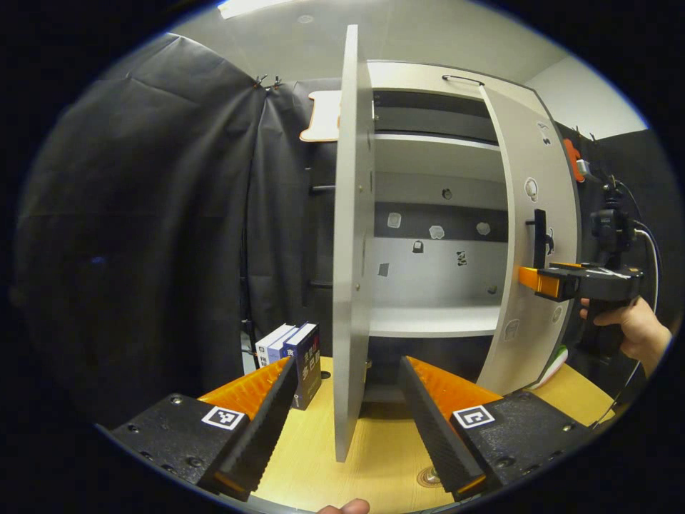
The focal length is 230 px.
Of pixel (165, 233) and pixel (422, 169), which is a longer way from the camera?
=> Pixel (422, 169), it's more distant.
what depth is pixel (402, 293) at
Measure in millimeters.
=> Roughly 664 millimeters from the viewpoint.
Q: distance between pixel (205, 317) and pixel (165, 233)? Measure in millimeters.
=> Around 328 millimeters, point to point.
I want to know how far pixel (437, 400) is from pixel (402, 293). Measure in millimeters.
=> I get 600 millimeters.
